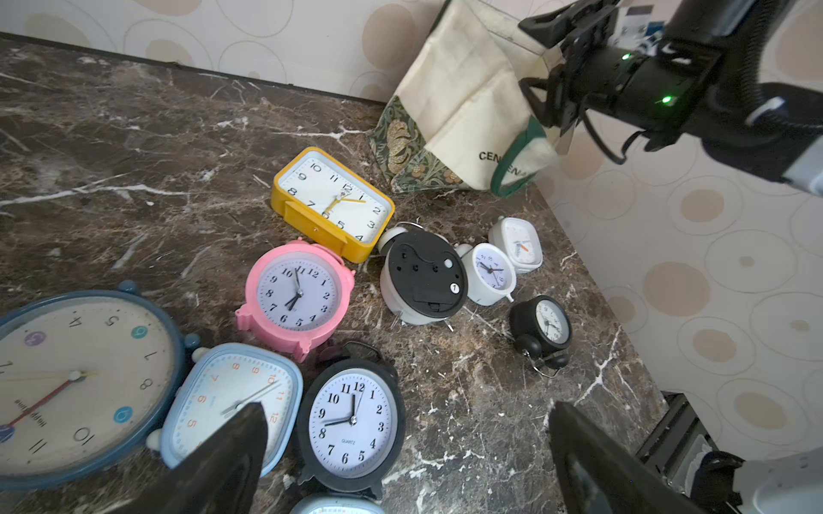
the black round clock at (349, 427) left-right relation to gripper - Left
tool tip to the yellow clock at (324, 200) along axis - 0.31 m
the black round clock at (349, 427) approach depth from the fingertips - 0.11 m
TCP lateral offset to the yellow clock at (324, 200) - 0.11 m left
